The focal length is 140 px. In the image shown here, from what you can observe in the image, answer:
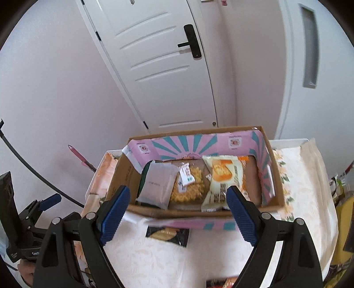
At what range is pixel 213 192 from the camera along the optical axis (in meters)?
0.234

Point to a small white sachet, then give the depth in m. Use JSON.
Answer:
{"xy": [186, 175], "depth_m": 0.291}

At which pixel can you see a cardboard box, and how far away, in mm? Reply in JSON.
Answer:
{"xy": [276, 177], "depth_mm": 167}

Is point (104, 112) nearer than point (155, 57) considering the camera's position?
No

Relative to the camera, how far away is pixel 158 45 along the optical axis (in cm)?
77.1

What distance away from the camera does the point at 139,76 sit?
99.9cm

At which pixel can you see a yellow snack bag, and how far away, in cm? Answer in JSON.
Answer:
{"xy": [195, 188], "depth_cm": 27.9}

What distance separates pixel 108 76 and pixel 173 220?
4.064 ft

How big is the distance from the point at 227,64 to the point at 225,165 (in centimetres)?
90.7

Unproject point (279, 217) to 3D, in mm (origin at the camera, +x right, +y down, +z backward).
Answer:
(211, 138, -196)

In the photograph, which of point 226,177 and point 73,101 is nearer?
point 226,177

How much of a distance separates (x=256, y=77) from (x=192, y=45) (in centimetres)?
61.9

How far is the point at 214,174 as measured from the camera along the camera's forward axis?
0.249m

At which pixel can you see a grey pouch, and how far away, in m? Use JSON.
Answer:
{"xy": [157, 182], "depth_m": 0.279}

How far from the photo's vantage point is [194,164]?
0.339 meters

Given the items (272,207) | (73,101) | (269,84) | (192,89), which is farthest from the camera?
(192,89)

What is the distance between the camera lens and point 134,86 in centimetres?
108.5

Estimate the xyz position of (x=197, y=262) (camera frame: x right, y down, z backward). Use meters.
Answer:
(0.039, 0.216, -0.198)

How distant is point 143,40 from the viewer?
73.8 cm

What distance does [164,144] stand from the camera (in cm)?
32.1

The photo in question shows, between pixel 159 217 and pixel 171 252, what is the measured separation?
0.103 meters

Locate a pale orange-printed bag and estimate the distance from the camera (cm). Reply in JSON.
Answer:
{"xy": [223, 177], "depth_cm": 24.0}
